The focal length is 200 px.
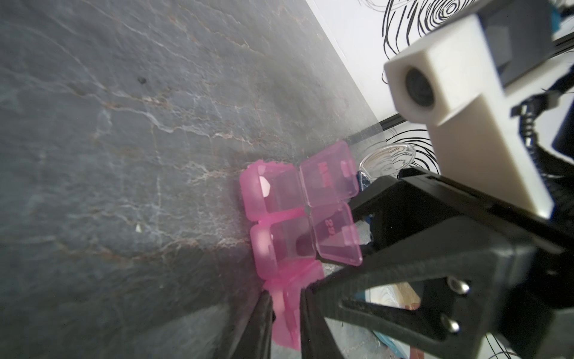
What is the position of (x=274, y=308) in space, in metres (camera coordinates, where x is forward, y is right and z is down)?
(0.100, -0.005, 0.059)

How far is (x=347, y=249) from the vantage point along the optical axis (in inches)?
3.83

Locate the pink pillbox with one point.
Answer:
[279,199]

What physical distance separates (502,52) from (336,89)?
0.326 m

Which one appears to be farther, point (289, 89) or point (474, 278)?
point (289, 89)

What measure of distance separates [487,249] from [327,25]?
1.707 ft

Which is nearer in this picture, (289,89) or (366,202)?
(366,202)

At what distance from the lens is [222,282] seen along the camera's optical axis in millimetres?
94

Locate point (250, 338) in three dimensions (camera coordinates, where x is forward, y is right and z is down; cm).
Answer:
(6.3, -1.1, 4.6)

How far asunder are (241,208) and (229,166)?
0.95 inches

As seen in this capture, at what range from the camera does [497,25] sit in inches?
2.68

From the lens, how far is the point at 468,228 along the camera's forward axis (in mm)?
84

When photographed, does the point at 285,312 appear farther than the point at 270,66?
No

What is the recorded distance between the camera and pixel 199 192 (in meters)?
0.098

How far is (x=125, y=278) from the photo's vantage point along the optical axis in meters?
0.067

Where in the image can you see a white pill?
[265,186]

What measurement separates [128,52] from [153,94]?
0.062 ft

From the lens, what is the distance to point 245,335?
6.5 centimetres

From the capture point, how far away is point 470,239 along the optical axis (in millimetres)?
79
